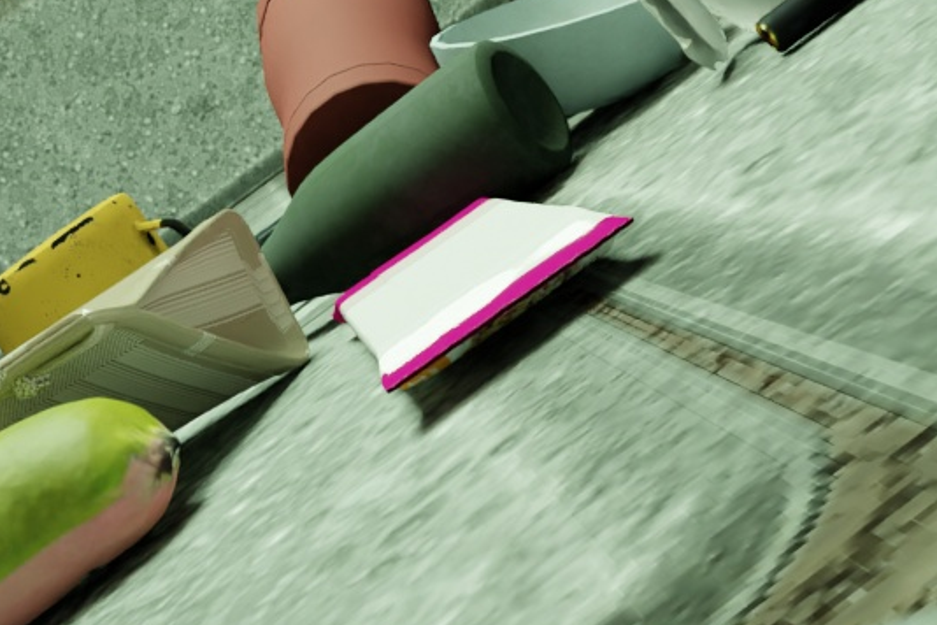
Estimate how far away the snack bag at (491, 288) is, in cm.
45.9
